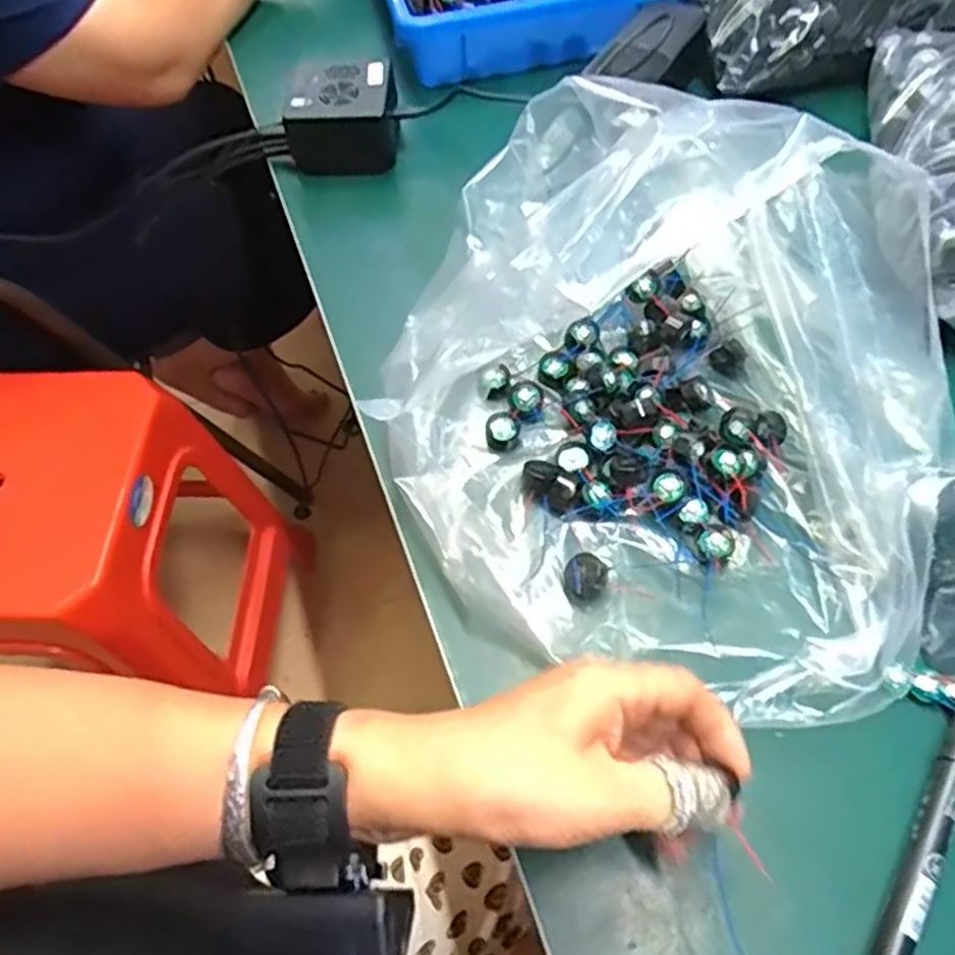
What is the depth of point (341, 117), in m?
0.588
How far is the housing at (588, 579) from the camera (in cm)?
41.1
